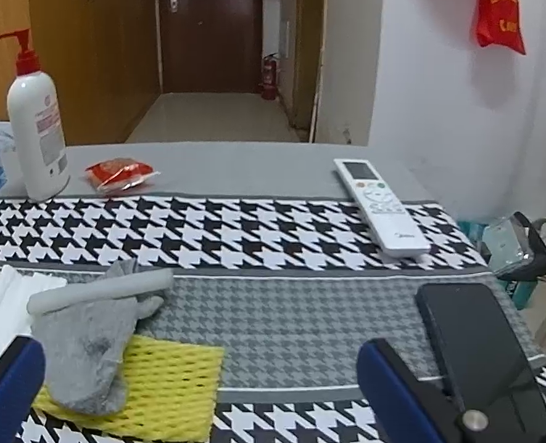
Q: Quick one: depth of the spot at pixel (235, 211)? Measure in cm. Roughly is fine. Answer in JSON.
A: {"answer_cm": 38}
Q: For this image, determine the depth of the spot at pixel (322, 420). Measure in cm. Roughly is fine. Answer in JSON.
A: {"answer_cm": 20}
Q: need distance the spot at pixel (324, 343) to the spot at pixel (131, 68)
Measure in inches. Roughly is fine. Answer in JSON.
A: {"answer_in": 110}
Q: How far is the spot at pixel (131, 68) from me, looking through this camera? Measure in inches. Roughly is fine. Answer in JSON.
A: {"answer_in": 99}
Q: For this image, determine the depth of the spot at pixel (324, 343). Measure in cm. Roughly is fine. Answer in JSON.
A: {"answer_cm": 25}
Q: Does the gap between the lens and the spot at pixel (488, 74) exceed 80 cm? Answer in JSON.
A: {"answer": true}
